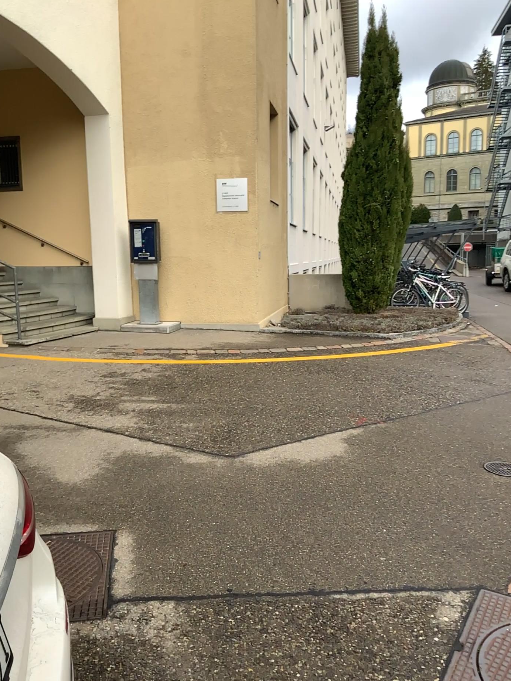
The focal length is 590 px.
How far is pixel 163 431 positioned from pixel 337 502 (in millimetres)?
1848

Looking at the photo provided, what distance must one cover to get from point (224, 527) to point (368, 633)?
1.03 m

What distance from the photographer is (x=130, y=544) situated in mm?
2963

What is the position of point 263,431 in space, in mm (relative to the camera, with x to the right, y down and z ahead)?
(64, 758, 4918)

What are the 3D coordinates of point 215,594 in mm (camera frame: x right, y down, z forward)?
(-172, 1108, 2580)

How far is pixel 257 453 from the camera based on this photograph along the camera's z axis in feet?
14.3

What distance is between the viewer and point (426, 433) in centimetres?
473

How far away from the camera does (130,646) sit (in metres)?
2.24

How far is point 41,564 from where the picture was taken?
5.73ft

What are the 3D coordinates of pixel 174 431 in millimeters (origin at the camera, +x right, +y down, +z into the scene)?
(-664, 747, 4838)

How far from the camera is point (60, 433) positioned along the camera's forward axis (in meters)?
4.71

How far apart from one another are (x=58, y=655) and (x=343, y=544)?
1.72 metres

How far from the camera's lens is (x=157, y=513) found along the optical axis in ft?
10.8

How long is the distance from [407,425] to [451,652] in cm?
279

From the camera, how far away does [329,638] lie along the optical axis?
90.9 inches

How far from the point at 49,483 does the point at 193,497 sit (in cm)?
90

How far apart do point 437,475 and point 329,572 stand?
4.70 feet

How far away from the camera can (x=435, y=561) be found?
2.87m
